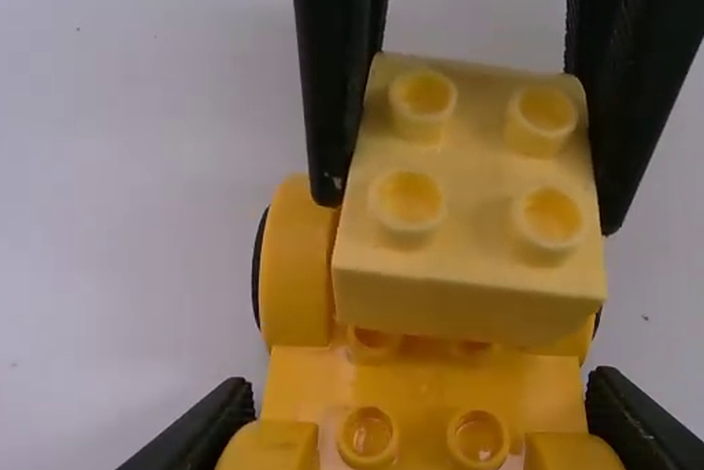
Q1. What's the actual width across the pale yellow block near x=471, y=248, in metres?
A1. Looks like 0.032 metres.

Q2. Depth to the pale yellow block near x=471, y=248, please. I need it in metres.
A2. I'd estimate 0.066 metres.

